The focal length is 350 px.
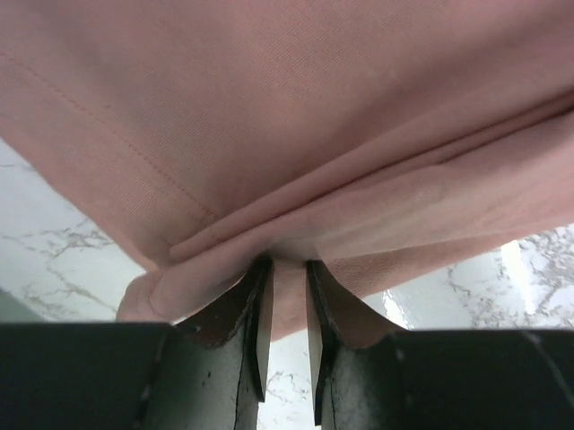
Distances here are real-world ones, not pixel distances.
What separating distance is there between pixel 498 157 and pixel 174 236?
4.86 inches

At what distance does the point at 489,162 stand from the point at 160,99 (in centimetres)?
11.1

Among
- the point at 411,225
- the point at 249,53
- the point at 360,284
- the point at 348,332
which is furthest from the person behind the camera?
the point at 360,284

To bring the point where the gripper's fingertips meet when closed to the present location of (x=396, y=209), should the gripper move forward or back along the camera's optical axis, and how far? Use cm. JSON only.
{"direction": "back", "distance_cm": 2.8}

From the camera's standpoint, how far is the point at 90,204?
0.453 feet

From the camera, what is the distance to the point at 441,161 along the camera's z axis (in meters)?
0.120

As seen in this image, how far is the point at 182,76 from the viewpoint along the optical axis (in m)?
0.113

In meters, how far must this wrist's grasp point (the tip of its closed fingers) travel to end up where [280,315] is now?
0.031

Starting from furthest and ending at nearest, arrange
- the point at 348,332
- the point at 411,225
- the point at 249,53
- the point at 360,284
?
the point at 360,284
the point at 411,225
the point at 249,53
the point at 348,332

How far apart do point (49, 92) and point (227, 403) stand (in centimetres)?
11.4

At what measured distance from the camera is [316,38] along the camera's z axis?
10.6cm

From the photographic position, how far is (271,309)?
152mm

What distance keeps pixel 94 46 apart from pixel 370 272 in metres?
0.129

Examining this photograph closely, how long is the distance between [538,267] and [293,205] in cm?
11.9

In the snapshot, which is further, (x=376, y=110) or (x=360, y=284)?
(x=360, y=284)

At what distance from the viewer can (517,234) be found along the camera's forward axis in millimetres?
142

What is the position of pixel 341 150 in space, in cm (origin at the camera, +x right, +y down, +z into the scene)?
(1.8, -2.4, 12.7)

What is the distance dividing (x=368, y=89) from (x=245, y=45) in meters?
0.041

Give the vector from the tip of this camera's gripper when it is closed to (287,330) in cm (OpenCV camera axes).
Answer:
(-0.1, 3.7, 2.2)

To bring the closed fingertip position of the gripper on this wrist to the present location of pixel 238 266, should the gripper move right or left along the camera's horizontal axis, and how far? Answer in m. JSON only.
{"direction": "left", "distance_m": 0.019}

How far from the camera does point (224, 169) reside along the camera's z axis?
0.430 ft

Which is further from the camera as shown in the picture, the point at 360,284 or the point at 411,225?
the point at 360,284

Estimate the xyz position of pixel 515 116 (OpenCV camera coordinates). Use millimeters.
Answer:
(74, -33, 115)

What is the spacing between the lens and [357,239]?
0.133 metres

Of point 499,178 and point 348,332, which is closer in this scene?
point 348,332

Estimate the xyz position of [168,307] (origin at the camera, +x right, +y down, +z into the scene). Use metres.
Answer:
(-0.049, 0.036, 0.139)

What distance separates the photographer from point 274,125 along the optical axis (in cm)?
12.1
